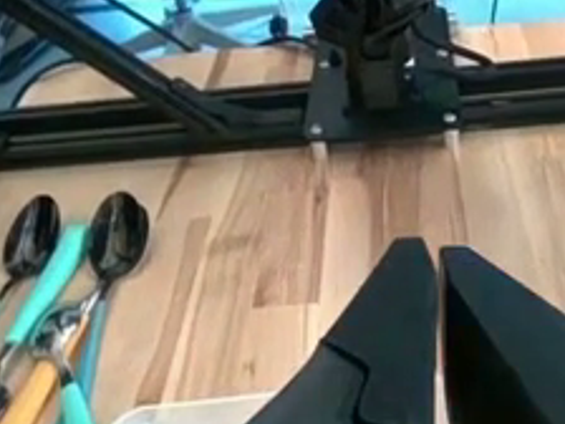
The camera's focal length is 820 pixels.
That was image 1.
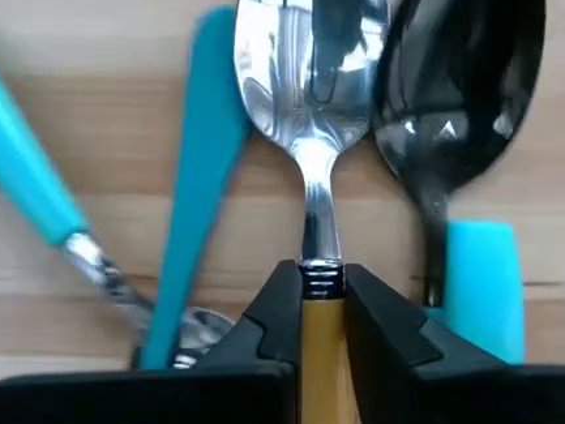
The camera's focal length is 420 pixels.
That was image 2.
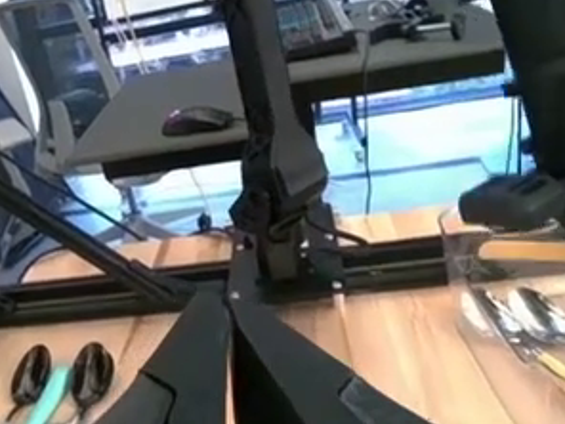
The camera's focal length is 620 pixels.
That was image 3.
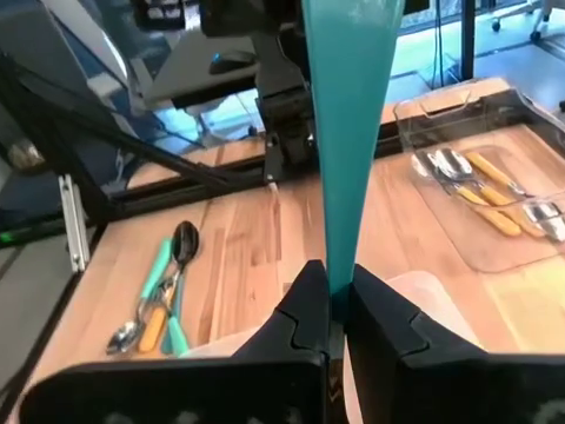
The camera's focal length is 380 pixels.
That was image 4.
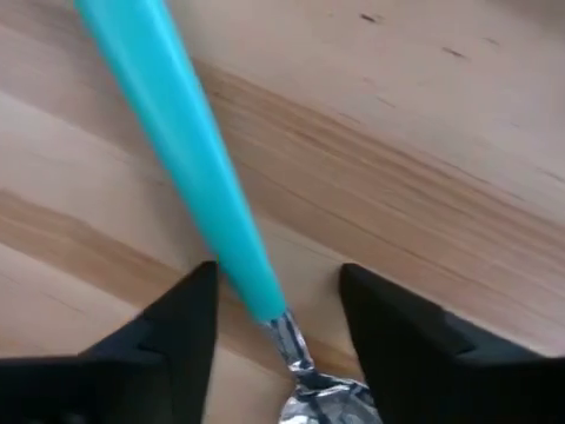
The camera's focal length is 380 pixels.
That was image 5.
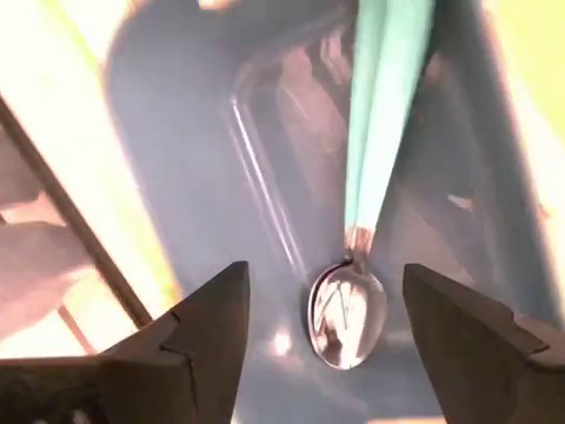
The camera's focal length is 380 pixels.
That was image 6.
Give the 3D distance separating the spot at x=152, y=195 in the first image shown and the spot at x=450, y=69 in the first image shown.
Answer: Around 0.265 m.
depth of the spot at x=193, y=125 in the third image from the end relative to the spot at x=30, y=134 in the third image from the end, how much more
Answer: Around 2.145 m.
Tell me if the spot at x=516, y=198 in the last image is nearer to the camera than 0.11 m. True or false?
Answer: False.
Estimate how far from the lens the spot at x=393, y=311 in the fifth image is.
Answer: Around 0.078 m.
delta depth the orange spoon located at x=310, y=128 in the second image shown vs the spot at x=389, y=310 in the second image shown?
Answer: Around 0.030 m.
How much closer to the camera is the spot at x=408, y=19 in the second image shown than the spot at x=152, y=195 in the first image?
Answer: 0.557 m.
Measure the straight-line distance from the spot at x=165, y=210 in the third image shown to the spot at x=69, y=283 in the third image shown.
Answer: Around 2.046 m.
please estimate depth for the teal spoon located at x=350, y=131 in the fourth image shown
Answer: Around 0.074 m.
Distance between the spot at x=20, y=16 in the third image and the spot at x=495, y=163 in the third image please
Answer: Around 2.080 m.
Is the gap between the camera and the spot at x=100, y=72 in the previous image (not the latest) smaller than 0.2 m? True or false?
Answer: True.
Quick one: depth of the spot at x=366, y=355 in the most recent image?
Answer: Around 0.217 m.
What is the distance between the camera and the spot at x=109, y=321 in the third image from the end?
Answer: Around 0.510 m.
